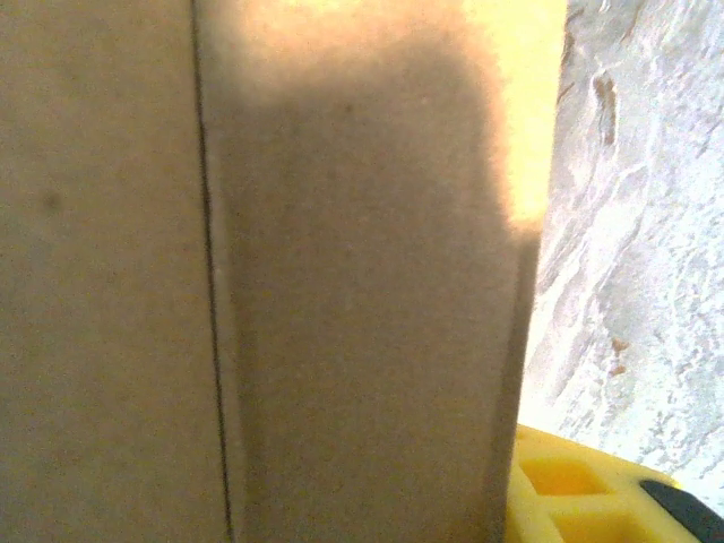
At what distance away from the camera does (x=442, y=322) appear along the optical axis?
52mm

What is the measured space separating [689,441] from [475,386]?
11.4 cm

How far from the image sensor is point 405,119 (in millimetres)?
47

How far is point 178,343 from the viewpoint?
0.047 m

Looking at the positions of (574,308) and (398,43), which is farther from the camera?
(574,308)

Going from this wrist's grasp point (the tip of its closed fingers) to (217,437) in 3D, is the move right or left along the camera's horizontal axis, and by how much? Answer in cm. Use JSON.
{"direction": "left", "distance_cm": 1.8}

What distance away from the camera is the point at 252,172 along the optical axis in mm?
45

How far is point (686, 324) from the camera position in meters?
0.129

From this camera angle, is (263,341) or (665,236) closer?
(263,341)

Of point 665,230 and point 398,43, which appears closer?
point 398,43

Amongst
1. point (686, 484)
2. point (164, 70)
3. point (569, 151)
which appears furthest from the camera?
point (569, 151)

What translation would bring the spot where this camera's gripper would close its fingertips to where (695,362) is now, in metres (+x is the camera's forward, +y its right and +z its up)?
(0.035, 0.094, 0.009)

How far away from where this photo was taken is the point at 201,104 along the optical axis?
0.142 feet

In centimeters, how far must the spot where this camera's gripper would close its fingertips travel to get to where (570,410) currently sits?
8.7

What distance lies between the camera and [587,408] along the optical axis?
14.5 cm

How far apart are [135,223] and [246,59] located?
0.77 inches

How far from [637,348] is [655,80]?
0.084 m

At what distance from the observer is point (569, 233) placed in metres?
0.151

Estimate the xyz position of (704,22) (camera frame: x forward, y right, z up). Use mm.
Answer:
(129, 99, 73)

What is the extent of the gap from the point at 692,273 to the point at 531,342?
0.174ft

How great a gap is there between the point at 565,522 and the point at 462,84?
0.182ft

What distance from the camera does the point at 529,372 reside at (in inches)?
6.18

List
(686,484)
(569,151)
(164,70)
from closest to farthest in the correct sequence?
1. (164,70)
2. (686,484)
3. (569,151)

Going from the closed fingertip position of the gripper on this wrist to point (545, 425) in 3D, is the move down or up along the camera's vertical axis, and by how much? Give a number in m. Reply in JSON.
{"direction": "down", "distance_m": 0.018}

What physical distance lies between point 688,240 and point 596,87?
58 mm

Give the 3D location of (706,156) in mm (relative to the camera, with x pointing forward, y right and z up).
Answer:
(128, 99, 34)

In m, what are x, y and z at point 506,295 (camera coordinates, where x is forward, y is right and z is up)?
(0.053, 0.017, -0.003)
